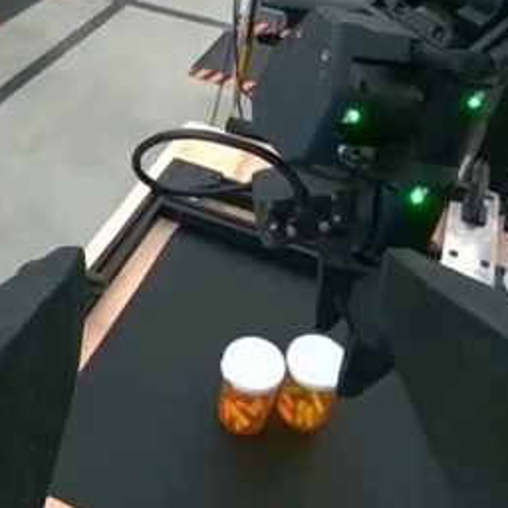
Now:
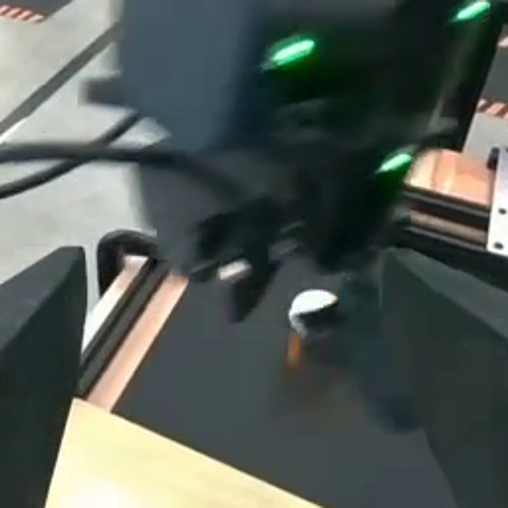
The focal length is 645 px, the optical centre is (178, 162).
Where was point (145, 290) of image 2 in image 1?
hidden
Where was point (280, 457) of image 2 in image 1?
out of view
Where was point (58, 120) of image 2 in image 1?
[5, 130]
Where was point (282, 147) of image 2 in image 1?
moved
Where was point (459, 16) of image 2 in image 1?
moved
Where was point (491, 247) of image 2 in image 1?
hidden
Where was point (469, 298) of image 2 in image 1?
on the gripper
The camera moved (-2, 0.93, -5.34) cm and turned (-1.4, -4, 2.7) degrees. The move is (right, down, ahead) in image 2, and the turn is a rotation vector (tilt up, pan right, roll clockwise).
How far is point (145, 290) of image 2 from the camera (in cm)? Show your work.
Same point in image 1: hidden, so can't triangulate
Estimated depth ≈ 60.4 cm
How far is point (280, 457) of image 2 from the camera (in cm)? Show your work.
Same point in image 1: out of view, so can't triangulate
Estimated depth ≈ 48.9 cm
